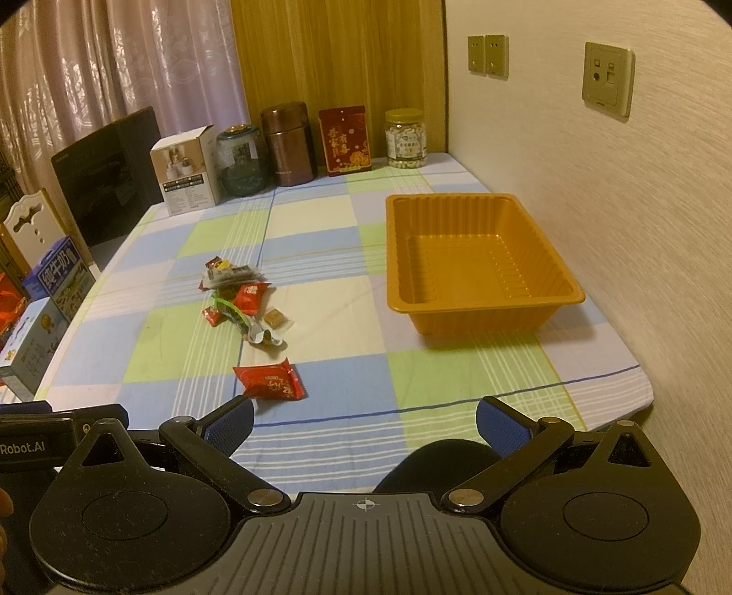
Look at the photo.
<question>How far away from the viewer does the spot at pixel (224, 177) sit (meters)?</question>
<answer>About 0.742 m.</answer>
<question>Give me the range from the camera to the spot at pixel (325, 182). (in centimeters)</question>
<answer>About 76.8 cm.</answer>
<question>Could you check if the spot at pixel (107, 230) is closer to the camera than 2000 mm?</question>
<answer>Yep.</answer>
